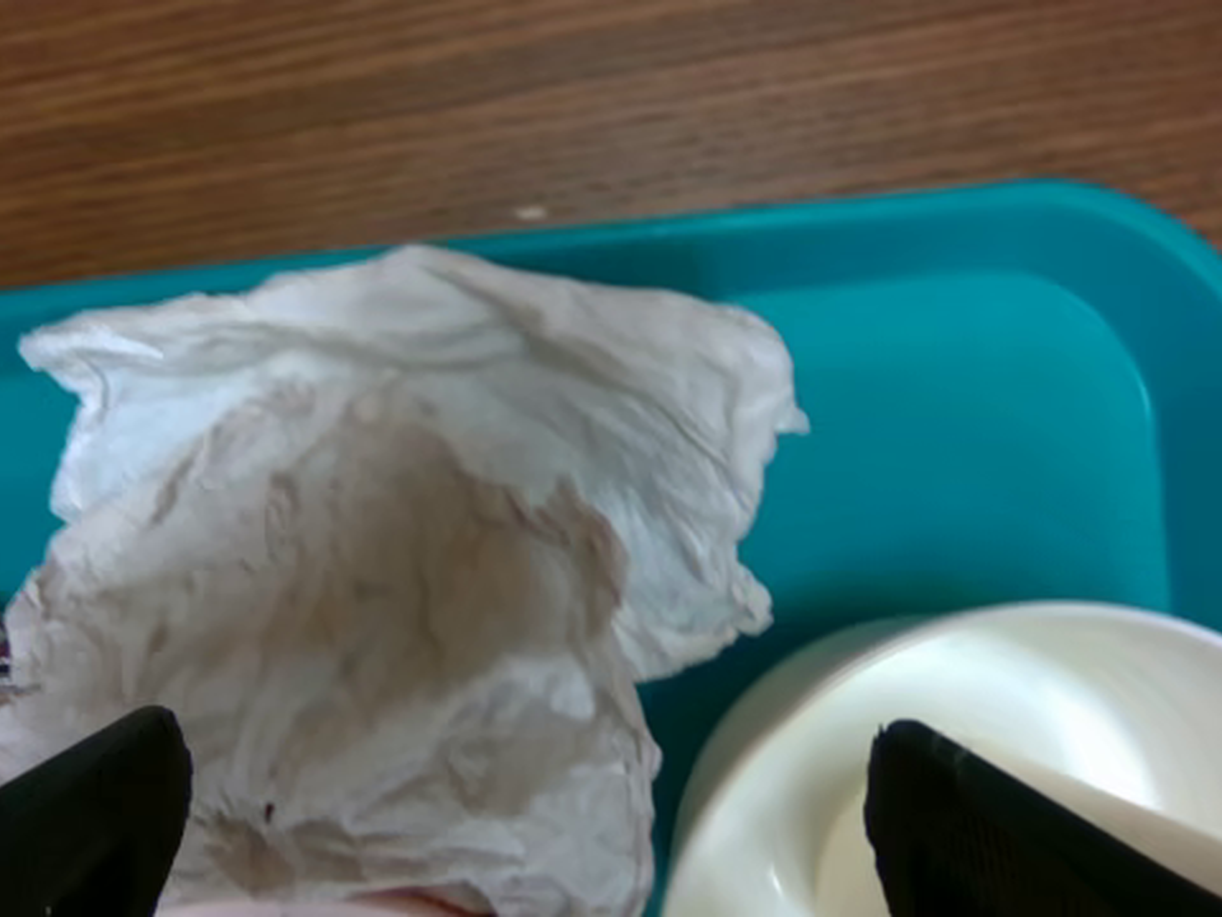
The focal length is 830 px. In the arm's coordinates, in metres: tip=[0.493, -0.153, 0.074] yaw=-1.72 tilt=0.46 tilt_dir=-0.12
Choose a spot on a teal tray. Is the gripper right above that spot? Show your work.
Teal tray: at (1047, 457)
Spot straight below the gripper: (528, 681)
Gap right in the picture ≈ 0.104 m
Gap up in the picture ≈ 0.036 m
Picture right, in the arm's axes = (cos(yaw), sin(yaw)) = (cos(-1.72), sin(-1.72)) = (-0.149, -0.989)
Picture up, in the arm's axes = (-sin(yaw), cos(yaw)) = (0.989, -0.149)
Move = gap right × picture right + gap up × picture up = 0.104 × (-0.149, -0.989) + 0.036 × (0.989, -0.149) = (0.020, -0.108) m
New position = tip + move = (0.493, -0.153) + (0.020, -0.108) = (0.513, -0.261) m
Length of the move = √(0.020² + (-0.108)²) = 0.110 m
Lined up (within 0.02 m)? 0.110 ≥ 0.02, so no
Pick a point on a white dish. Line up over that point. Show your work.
White dish: at (1126, 724)
Spot straight below the gripper: (528, 681)
Gap right in the picture ≈ 0.107 m
Gap up in the picture ≈ -0.012 m
Picture right, in the arm's axes = (cos(yaw), sin(yaw)) = (cos(-1.72), sin(-1.72)) = (-0.149, -0.989)
Picture up, in the arm's axes = (-sin(yaw), cos(yaw)) = (0.989, -0.149)
Move = gap right × picture right + gap up × picture up = 0.107 × (-0.149, -0.989) + (-0.012) × (0.989, -0.149) = (-0.028, -0.104) m
New position = tip + move = (0.493, -0.153) + (-0.028, -0.104) = (0.465, -0.257) m
Length of the move = √((-0.028)² + (-0.104)²) = 0.108 m
Lined up to begin with (within 0.02 m)? 0.108 ≥ 0.02, so no
